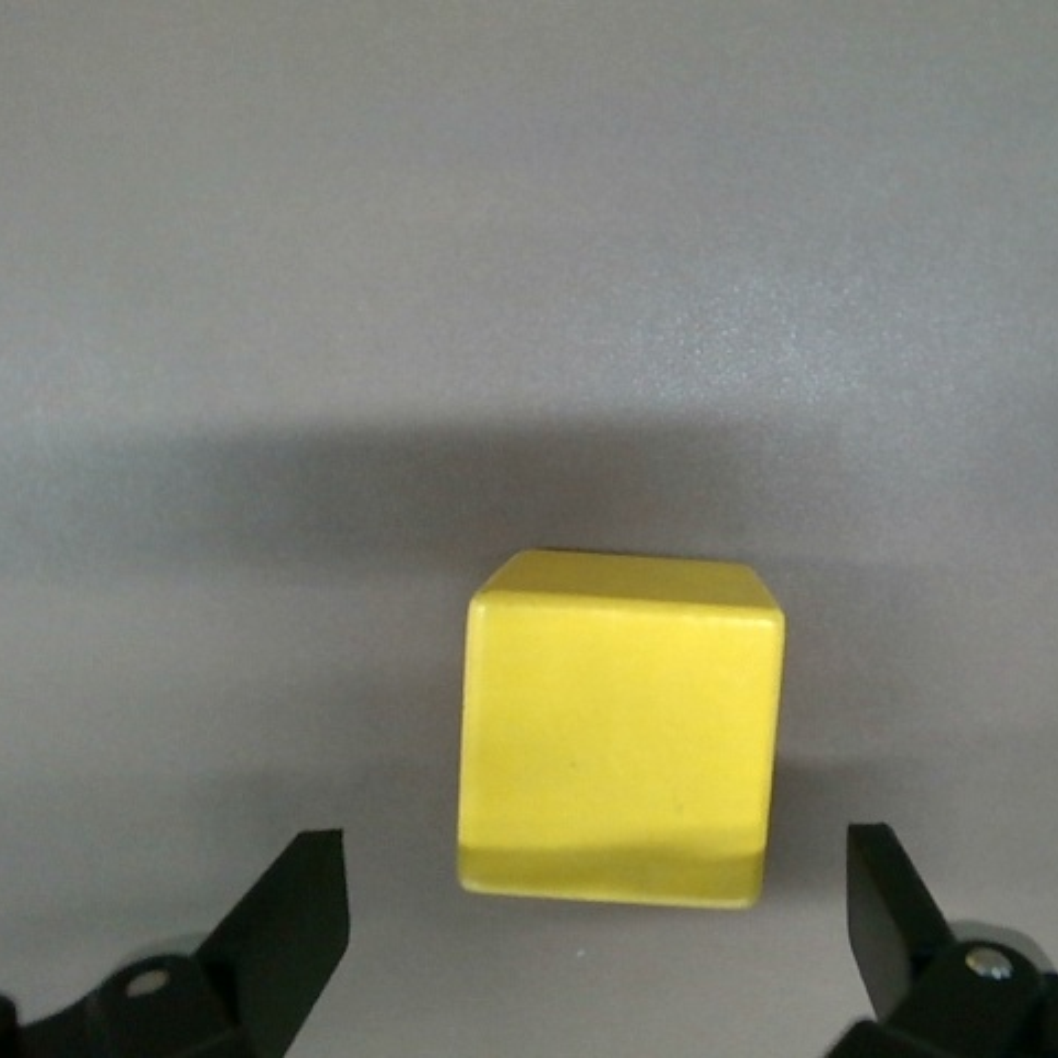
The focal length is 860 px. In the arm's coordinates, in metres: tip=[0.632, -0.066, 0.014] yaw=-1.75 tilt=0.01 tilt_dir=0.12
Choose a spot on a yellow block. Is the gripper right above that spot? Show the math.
Yellow block: pixel (620, 704)
Where the gripper would land: (596, 842)
Error right in the image ≈ 0.006 m
Error up in the image ≈ 0.037 m
Image right, in the arm's axes = (cos(yaw), sin(yaw)) = (cos(-1.75), sin(-1.75)) = (-0.178, -0.984)
Image up, in the arm's axes = (-sin(yaw), cos(yaw)) = (0.984, -0.178)
Move = error right × image right + error up × image up = 0.006 × (-0.178, -0.984) + 0.037 × (0.984, -0.178) = (0.035, -0.012) m
Target = tip + move = (0.632, -0.066) + (0.035, -0.012) = (0.667, -0.078) m
Distance to move = √(0.035² + (-0.012)²) = 0.037 m
Lined up (within 0.02 m)? 0.037 ≥ 0.02, so no
